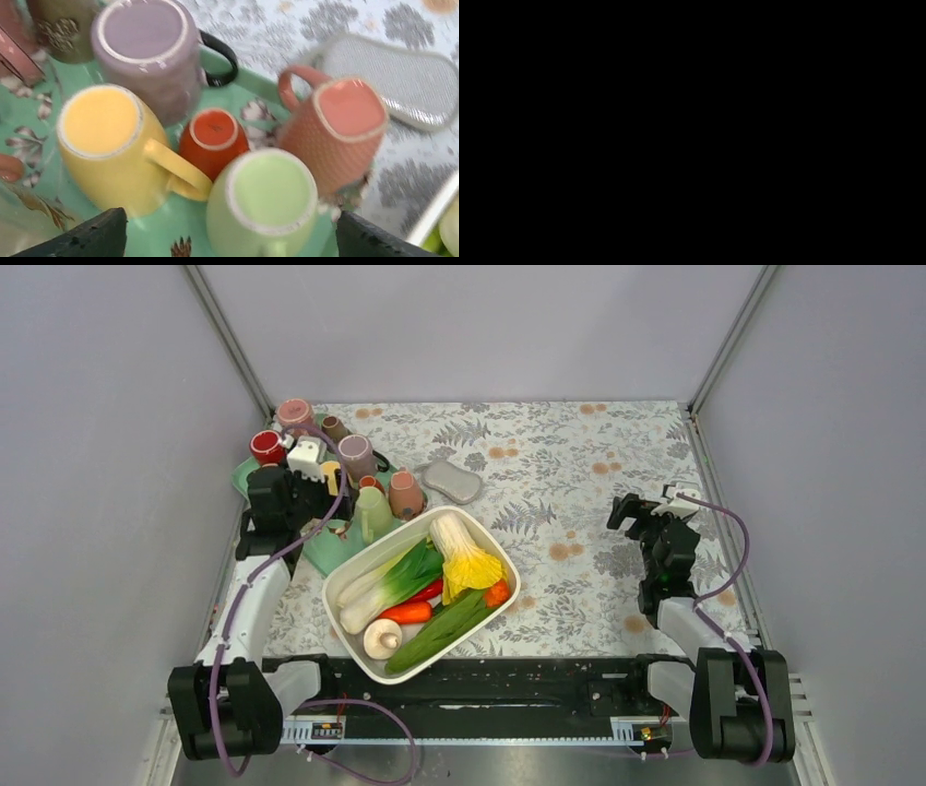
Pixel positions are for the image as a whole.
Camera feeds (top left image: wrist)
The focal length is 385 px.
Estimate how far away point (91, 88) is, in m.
0.256
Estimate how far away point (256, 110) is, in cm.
37.5
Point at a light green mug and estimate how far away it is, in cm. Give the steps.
Location: (269, 206)
Edges: (206, 211), (305, 243)
Apparent size = sqrt((305 - 206)**2 + (243 - 211)**2) = 104 px
Physical size ~ 6.9 cm
Distance from the camera = focal length * physical size / apparent size = 385 * 6.9 / 104 = 25.5 cm
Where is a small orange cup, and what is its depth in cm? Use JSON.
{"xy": [214, 138], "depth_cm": 30.2}
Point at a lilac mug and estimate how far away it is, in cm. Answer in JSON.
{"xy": [150, 41], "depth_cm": 29.5}
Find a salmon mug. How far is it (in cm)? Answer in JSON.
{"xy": [340, 130], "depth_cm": 25.5}
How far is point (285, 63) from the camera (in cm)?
40.2
